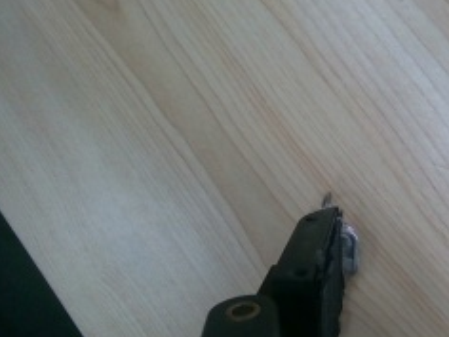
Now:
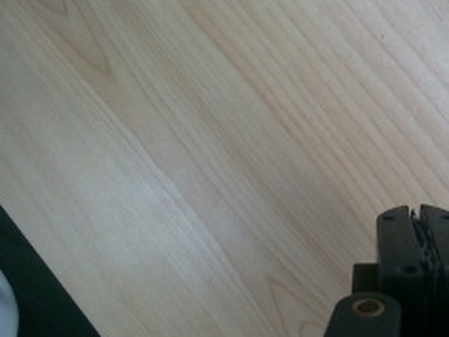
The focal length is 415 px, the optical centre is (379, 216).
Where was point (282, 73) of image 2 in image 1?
[322, 16]
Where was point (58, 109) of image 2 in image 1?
[50, 49]
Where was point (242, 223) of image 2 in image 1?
[264, 187]
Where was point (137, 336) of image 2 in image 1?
[122, 324]
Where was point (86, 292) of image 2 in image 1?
[63, 268]
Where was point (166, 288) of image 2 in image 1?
[164, 265]
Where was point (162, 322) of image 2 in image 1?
[155, 307]
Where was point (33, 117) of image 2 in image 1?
[19, 57]
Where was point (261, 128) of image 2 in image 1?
[294, 77]
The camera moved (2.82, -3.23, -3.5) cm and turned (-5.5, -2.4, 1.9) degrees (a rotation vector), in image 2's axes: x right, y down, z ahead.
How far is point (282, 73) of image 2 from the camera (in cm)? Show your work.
In image 1: (322, 16)
Lens distortion: small
With the camera's turn undone = (322, 16) rotated by (5.5, 2.4, -1.9) degrees = (330, -33)
Disparity in y = -33 - 73 = -106 px
Pixels from centre = -33 - 216 = -249 px
Depth = (focal length · move down - pixels from centre · move ahead) / disparity = (415 · (-3.23) - (-249) · (-3.5)) / (-106) = (-1340.45 - 871.5) / (-106) = -2211.95 / (-106) = 20.9 cm
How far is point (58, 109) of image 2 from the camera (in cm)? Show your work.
In image 1: (50, 49)
Lens distortion: too large to triangulate
Depth by eye ≈ 22.4 cm
